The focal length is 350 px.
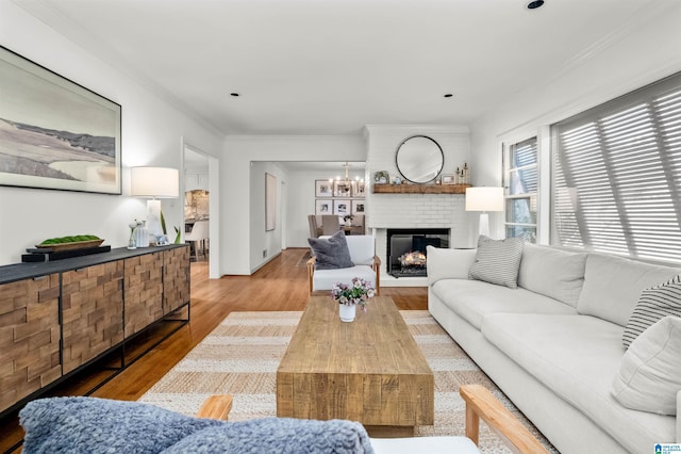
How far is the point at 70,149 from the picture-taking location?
99.7 inches

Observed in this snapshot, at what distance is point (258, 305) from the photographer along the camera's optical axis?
4254mm

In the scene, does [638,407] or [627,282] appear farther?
[627,282]

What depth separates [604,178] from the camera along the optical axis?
2.90m

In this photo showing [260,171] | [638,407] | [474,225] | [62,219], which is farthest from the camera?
[260,171]

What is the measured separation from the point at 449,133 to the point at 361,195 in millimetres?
5389

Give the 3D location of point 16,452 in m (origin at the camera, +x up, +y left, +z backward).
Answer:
(-1.07, 1.54, -1.67)

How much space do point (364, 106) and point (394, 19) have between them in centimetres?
191

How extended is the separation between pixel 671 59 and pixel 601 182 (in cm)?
100

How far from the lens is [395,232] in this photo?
562 centimetres

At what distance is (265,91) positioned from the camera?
383 cm

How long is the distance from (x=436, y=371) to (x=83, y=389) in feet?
7.64

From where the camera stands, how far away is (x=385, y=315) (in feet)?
8.10

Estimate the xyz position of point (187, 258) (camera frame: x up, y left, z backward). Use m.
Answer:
(-0.32, 1.58, -3.63)

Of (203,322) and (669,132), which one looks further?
(203,322)

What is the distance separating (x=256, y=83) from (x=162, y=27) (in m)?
1.16

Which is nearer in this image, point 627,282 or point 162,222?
point 627,282

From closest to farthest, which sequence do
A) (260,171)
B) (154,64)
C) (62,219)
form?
(62,219) → (154,64) → (260,171)

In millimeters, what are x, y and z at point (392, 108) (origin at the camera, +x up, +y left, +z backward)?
(1499, -652, -4441)

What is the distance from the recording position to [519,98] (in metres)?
3.94

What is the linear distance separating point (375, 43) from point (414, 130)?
9.08ft

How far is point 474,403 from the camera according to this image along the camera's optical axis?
3.81 feet

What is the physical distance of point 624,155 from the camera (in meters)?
2.71
